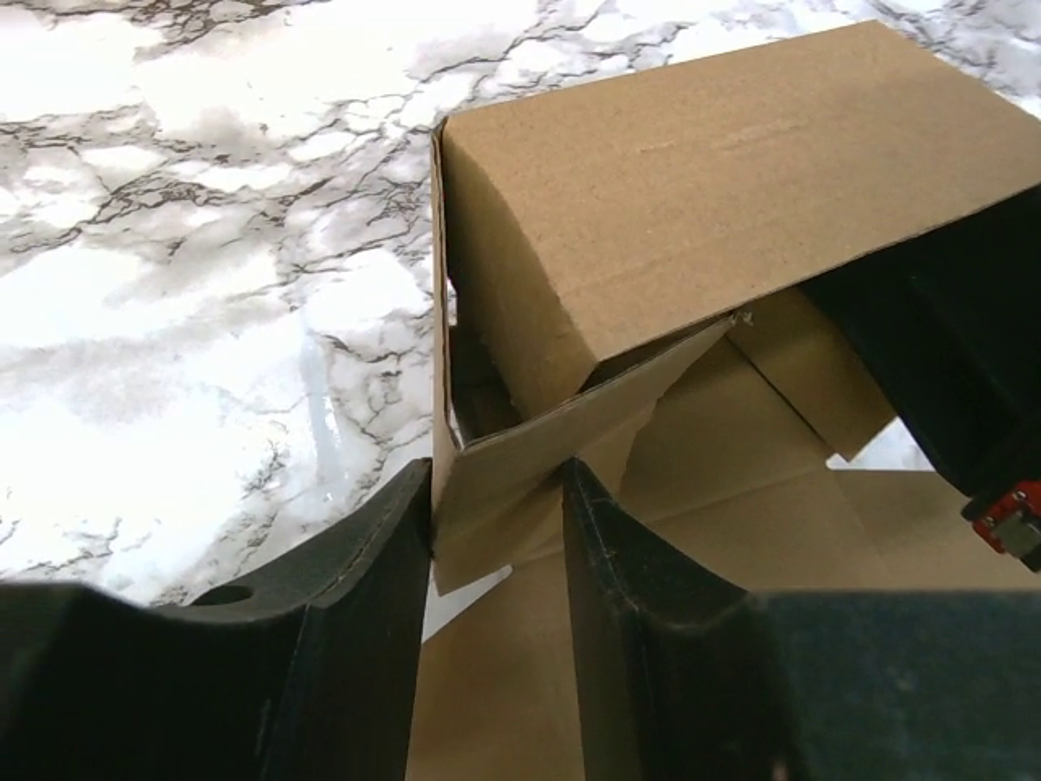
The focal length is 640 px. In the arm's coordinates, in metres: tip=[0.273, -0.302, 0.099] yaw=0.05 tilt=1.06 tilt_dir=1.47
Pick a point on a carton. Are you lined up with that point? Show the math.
Carton: pixel (630, 223)
Going straight down, the gripper lands at: (449, 487)
Gap right in the picture: about 0.009 m
Gap up in the picture: about 0.037 m
Picture right, in the arm's axes = (cos(yaw), sin(yaw)) = (cos(0.05), sin(0.05)) = (0.999, 0.050)
Picture up, in the arm's axes = (-sin(yaw), cos(yaw)) = (-0.050, 0.999)
Move = gap right * picture right + gap up * picture up = 0.009 * (0.999, 0.050) + 0.037 * (-0.050, 0.999) = (0.007, 0.037) m
New position = tip + move = (0.273, -0.302) + (0.007, 0.037) = (0.280, -0.265) m
Length of the move = sqrt(0.007^2 + 0.037^2) = 0.038 m
Lined up (within 0.02 m)? 0.038 >= 0.02, so no
